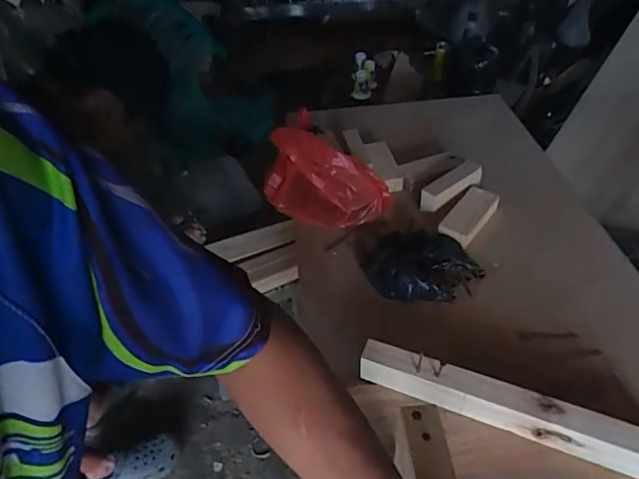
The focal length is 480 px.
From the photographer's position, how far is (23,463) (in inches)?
9.30

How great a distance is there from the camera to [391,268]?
802 mm

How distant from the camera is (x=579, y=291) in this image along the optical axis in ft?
2.504

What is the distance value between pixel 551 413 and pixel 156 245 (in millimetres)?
544

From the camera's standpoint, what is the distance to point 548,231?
875 millimetres

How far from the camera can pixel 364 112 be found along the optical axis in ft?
3.997

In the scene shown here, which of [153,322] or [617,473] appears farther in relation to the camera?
[617,473]

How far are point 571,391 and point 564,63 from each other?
2.050 metres

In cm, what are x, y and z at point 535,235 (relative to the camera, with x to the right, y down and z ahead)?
(39.5, -0.8, 87.7)

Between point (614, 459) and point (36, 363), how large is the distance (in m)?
0.646

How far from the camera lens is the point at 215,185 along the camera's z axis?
1.771m

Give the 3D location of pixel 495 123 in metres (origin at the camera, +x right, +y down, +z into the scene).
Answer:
(0.432, -0.284, 1.175)

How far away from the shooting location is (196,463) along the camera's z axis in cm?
143.5

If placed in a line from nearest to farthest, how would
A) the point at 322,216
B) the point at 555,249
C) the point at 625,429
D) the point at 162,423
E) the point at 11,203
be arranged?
1. the point at 11,203
2. the point at 625,429
3. the point at 555,249
4. the point at 322,216
5. the point at 162,423

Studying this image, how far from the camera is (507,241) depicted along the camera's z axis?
35.55 inches

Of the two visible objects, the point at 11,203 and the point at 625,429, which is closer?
the point at 11,203

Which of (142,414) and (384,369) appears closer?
(384,369)

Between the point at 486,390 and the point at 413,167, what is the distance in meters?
0.564

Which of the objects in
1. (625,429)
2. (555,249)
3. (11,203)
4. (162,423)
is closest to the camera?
(11,203)

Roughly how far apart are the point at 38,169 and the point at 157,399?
1551mm

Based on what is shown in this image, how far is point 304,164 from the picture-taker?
915 millimetres

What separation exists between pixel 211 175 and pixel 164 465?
971mm

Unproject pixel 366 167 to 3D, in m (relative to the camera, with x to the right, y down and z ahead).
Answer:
(0.096, -0.146, 0.973)
